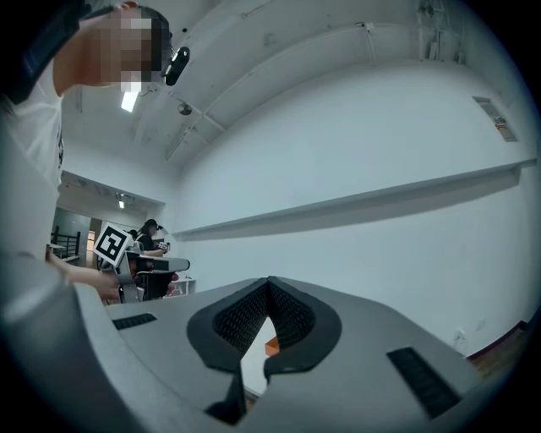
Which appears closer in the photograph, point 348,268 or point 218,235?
point 348,268

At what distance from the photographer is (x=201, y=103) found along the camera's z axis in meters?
1.392

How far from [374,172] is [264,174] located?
2.799 ft

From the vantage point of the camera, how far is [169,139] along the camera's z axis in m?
2.089

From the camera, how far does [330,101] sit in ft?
2.948

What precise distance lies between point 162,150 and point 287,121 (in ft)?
10.033

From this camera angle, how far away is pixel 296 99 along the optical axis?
3.752 ft

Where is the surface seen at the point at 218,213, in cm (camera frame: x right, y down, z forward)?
(-58.5, -0.6, 138.1)

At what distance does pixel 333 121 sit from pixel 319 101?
13.91 inches

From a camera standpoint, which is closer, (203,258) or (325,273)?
(325,273)

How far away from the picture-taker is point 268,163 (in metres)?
1.128

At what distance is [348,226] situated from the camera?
801mm

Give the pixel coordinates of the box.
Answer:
[270, 346]

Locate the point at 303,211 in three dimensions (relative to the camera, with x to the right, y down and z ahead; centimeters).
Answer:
(26.1, -1.8, 100.1)

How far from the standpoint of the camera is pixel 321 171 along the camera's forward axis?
2.734ft

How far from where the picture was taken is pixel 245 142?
142.5cm

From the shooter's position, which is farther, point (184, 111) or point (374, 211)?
point (184, 111)

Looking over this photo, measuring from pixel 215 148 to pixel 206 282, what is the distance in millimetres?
2042
